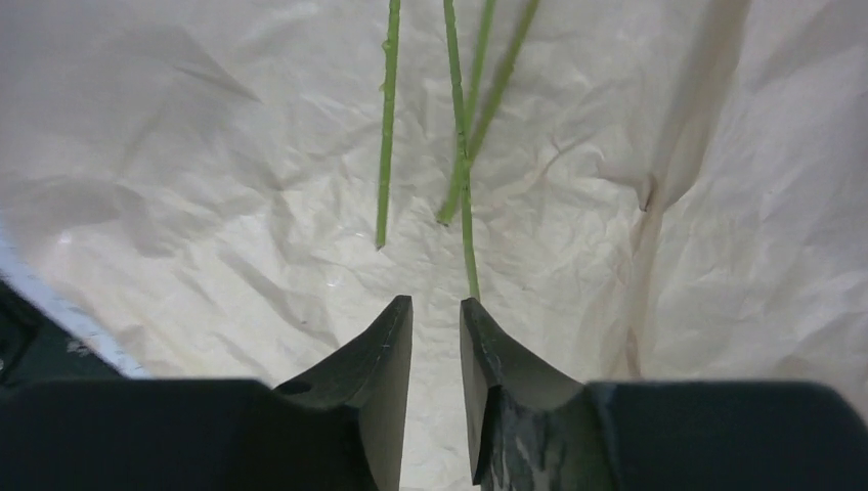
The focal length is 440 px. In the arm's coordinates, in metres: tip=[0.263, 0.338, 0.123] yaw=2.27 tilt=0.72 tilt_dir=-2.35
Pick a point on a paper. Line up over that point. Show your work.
Paper: at (190, 109)
Where the gripper would land: (454, 250)
Offset right in the image ≈ -0.150 m
Offset up in the image ≈ 0.083 m
Image right, in the arm's axes = (cos(yaw), sin(yaw)) = (cos(2.27), sin(2.27)) = (-0.644, 0.765)
Image up, in the arm's axes = (-sin(yaw), cos(yaw)) = (-0.765, -0.644)
Move = offset right × image right + offset up × image up = -0.150 × (-0.644, 0.765) + 0.083 × (-0.765, -0.644) = (0.033, -0.168) m
Goal = tip + move = (0.263, 0.338) + (0.033, -0.168) = (0.296, 0.170) m
Length of the move = √(0.033² + (-0.168)²) = 0.171 m
Lined up already (within 0.02 m)? 0.171 ≥ 0.02, so no
